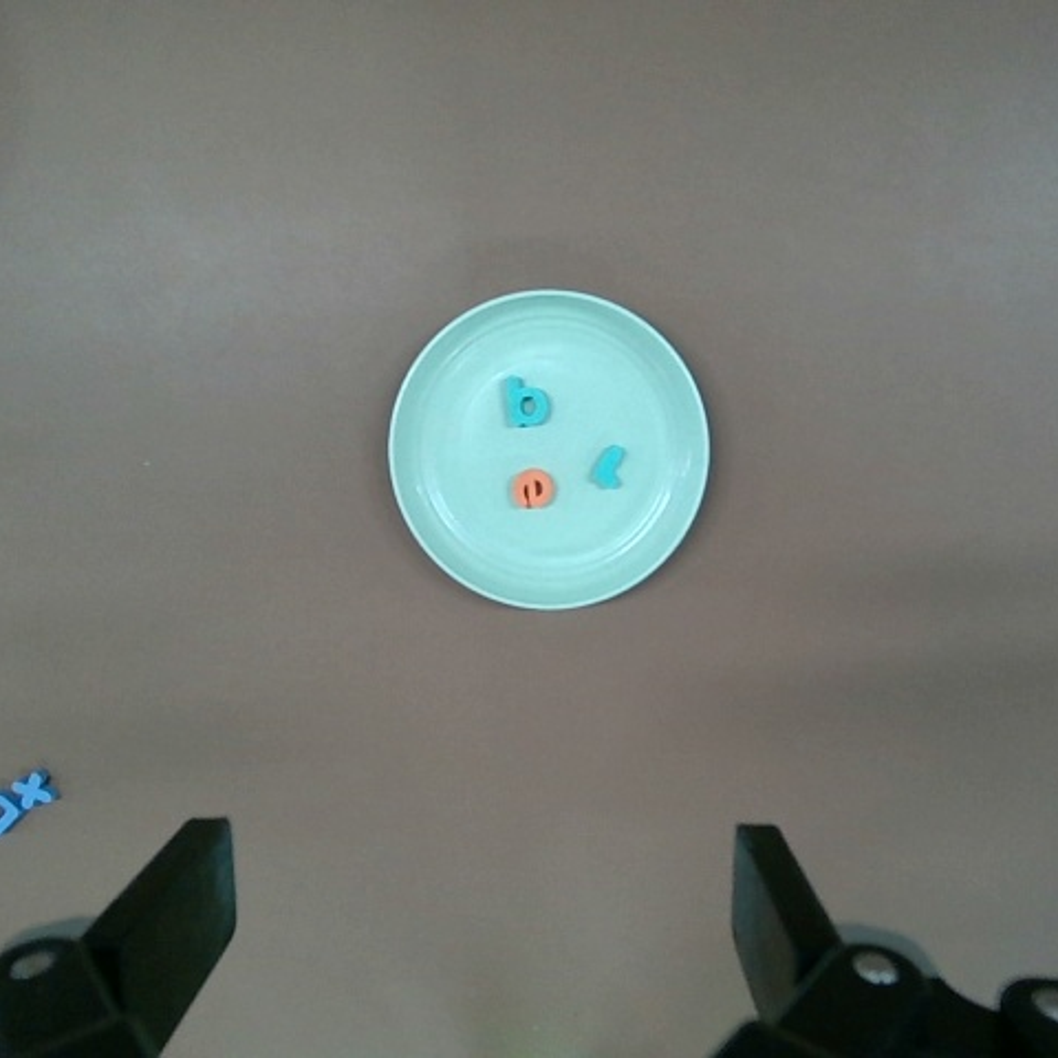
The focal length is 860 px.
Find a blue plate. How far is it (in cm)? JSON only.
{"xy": [558, 384], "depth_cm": 54.0}
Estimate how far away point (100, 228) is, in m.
0.545
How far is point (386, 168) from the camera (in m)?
0.529
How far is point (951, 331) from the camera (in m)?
0.526
